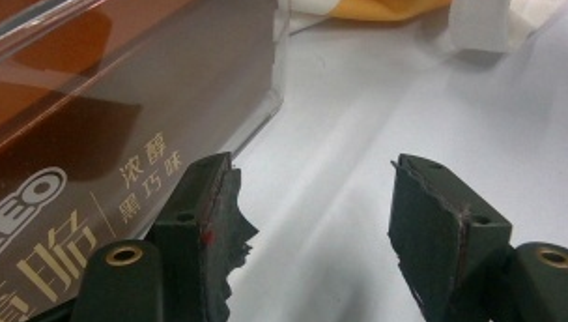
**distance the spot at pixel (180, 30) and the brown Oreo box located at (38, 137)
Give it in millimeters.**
about 40 mm

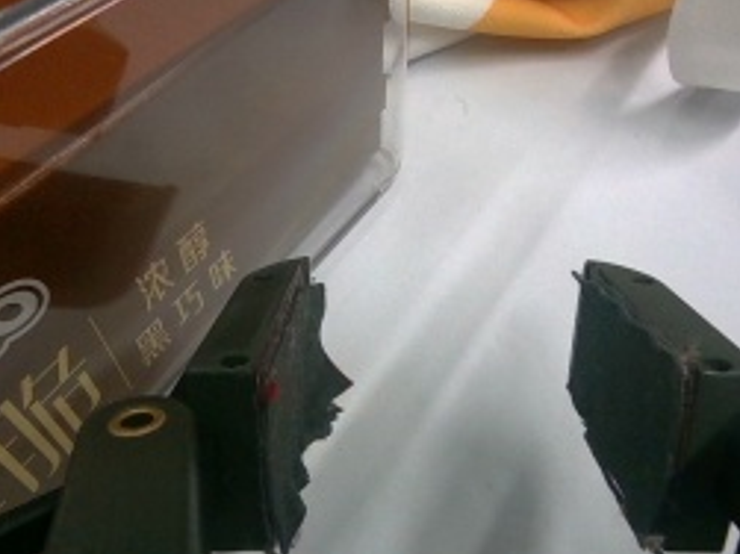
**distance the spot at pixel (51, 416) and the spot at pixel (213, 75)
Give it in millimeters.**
about 54 mm

